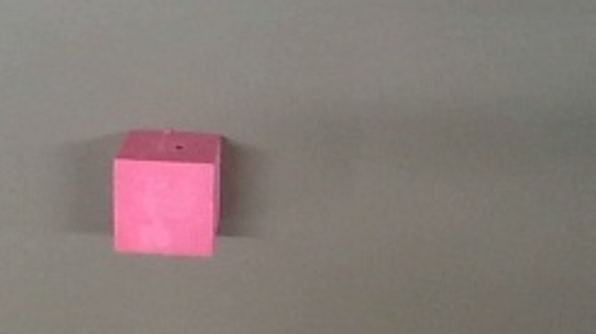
Centring the pinkish-red cube at (167, 171) horizontally in the frame: does it need to travel right or left? -> right
For grasp planning: is the width of the pinkish-red cube at (167, 171) less than 10 cm? (yes/no) -> yes
